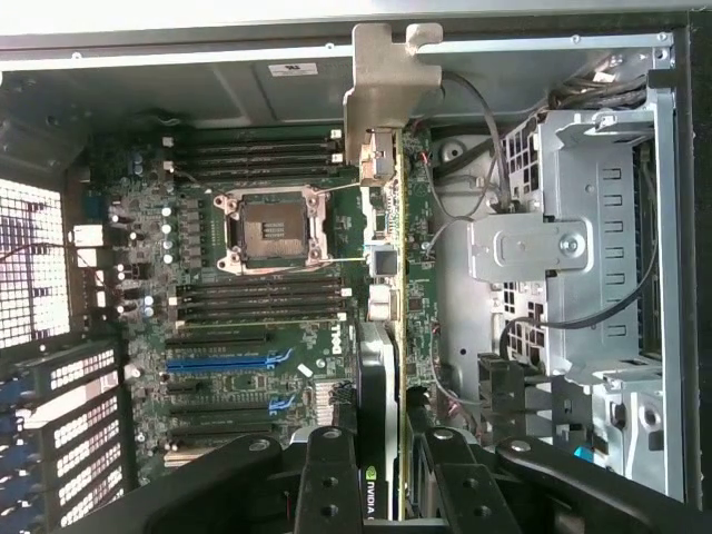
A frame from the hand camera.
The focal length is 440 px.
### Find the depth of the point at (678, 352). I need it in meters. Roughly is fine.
About 0.25 meters.

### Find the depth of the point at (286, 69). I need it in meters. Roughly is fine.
About 0.28 meters.

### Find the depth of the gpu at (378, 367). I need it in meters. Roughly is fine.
About 0.13 meters.

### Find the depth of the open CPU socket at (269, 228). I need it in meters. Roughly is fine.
About 0.39 meters.

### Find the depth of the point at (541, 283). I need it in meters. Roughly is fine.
About 0.32 meters.

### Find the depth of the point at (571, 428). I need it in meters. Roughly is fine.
About 0.32 meters.

